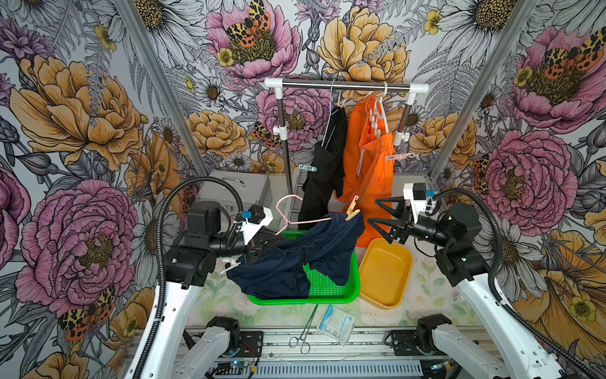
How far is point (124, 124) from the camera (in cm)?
72.9
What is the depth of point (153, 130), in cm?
87.1
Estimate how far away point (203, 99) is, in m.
0.966
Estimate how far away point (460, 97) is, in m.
0.967
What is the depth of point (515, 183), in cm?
78.4
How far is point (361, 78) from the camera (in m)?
0.911
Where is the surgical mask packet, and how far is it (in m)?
(337, 324), 0.789 m
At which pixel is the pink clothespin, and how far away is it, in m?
(388, 157), 0.674 m
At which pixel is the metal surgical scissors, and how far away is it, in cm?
(305, 348), 74.8 cm
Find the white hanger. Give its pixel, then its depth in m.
(381, 97), 0.714 m
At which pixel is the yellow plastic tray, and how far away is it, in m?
(386, 266), 0.930 m
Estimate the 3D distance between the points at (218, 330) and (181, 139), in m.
0.808
